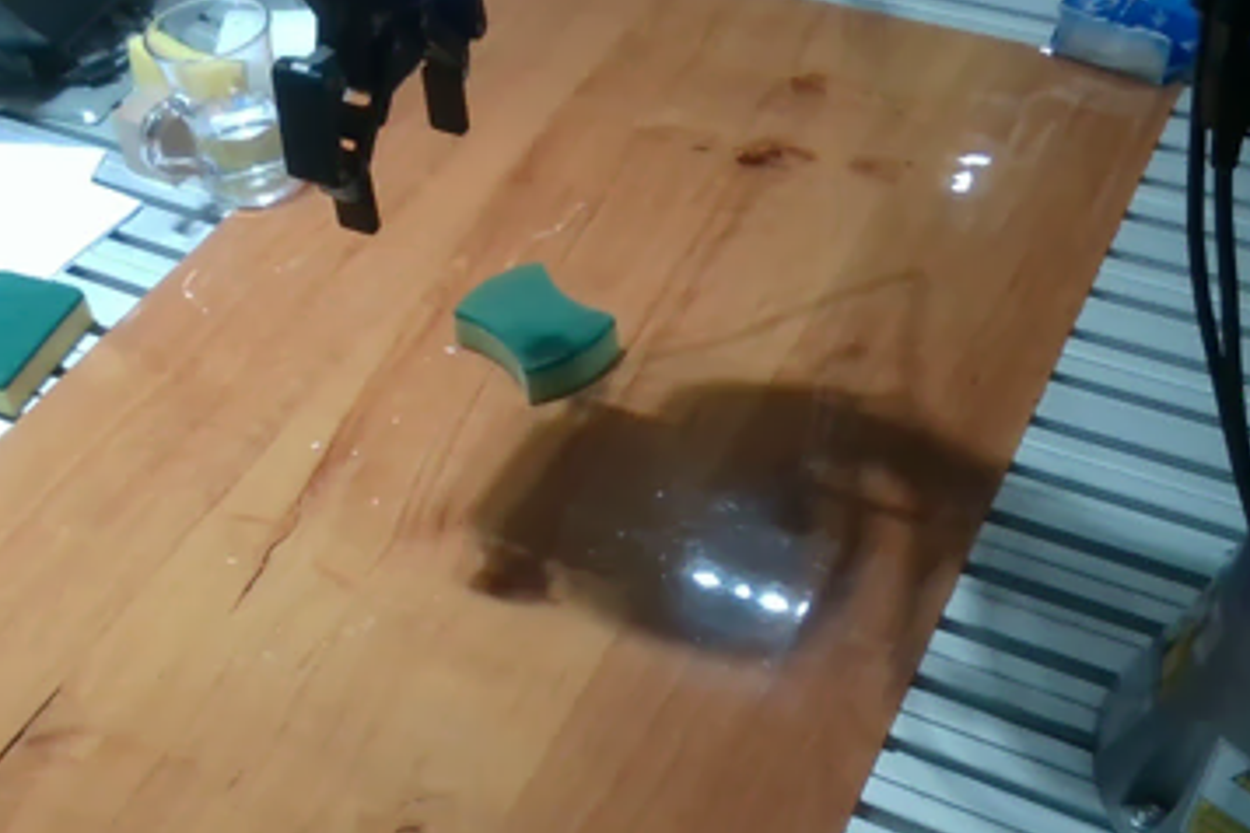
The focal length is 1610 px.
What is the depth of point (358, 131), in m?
0.765
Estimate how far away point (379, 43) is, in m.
0.758
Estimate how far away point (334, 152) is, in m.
0.749
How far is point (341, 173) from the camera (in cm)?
76.0
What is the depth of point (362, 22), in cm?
74.0
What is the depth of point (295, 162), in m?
0.759
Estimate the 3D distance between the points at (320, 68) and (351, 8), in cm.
3.1
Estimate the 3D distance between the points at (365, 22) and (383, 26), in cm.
1.5
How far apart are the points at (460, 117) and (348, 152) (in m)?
0.103
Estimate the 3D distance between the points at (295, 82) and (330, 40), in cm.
3.2
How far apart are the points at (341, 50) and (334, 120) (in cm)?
3.2
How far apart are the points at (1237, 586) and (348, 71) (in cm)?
46.3
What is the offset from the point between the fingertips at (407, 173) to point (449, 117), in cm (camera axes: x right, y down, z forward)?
2.0, -3.4, 1.8
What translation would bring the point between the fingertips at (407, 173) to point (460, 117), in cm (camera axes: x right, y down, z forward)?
2.6, -3.3, 1.4
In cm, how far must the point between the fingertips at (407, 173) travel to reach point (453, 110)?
4.4
